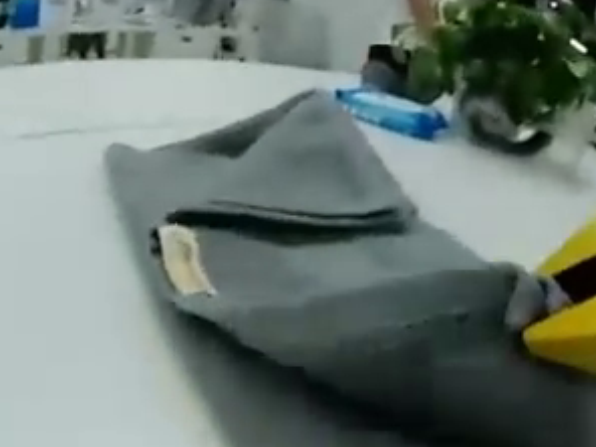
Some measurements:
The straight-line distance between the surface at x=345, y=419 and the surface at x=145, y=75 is 0.73 m.
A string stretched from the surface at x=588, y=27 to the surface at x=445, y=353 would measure 0.77 m.
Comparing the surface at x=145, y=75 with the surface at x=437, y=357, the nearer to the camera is the surface at x=437, y=357.
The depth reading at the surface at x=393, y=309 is 0.12 m.
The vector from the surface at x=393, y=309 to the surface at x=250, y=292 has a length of 0.07 m.
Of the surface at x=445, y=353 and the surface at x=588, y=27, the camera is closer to the surface at x=445, y=353.
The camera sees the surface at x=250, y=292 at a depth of 0.17 m.
